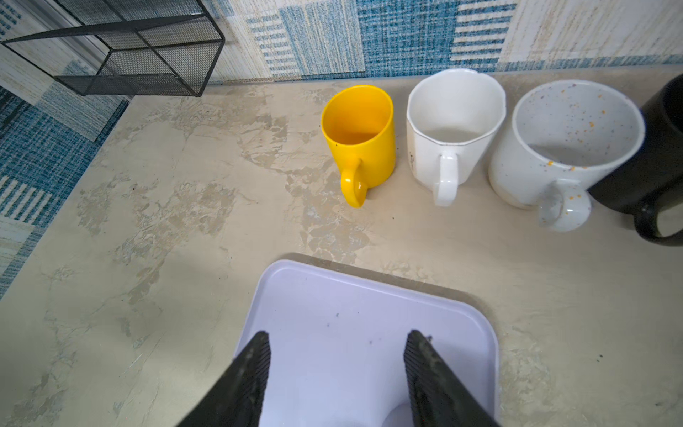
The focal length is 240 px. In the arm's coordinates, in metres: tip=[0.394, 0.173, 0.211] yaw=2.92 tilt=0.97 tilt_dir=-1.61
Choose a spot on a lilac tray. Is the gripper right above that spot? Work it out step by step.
Lilac tray: at (338, 322)
Going straight down, the gripper lands at: (380, 343)
Gap right in the picture ≈ -0.047 m
Gap up in the picture ≈ 0.020 m
Picture right, in the arm's axes = (cos(yaw), sin(yaw)) = (cos(2.92), sin(2.92)) = (-0.976, 0.220)
Picture up, in the arm's axes = (-sin(yaw), cos(yaw)) = (-0.220, -0.976)
Move = gap right · picture right + gap up · picture up = -0.047 · (-0.976, 0.220) + 0.020 · (-0.220, -0.976) = (0.041, -0.030) m
Goal = tip + move = (0.394, 0.173) + (0.041, -0.030) = (0.435, 0.143) m
Length of the move = √(0.041² + (-0.030)²) = 0.051 m
Lined up (within 0.02 m)? 0.051 ≥ 0.02, so no
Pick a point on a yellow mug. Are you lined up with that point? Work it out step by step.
Yellow mug: at (368, 162)
Going straight down, the gripper lands at: (380, 343)
Gap right in the picture ≈ 0.008 m (as if seen from straight overhead; perspective puts the point's pixel left of the landing spot)
Gap up in the picture ≈ 0.169 m
Picture right, in the arm's axes = (cos(yaw), sin(yaw)) = (cos(2.92), sin(2.92)) = (-0.976, 0.220)
Picture up, in the arm's axes = (-sin(yaw), cos(yaw)) = (-0.220, -0.976)
Move = gap right · picture right + gap up · picture up = 0.008 · (-0.976, 0.220) + 0.169 · (-0.220, -0.976) = (-0.045, -0.163) m
Goal = tip + move = (0.394, 0.173) + (-0.045, -0.163) = (0.349, 0.010) m
Length of the move = √((-0.045)² + (-0.163)²) = 0.169 m
Lined up (within 0.02 m)? 0.169 ≥ 0.02, so no
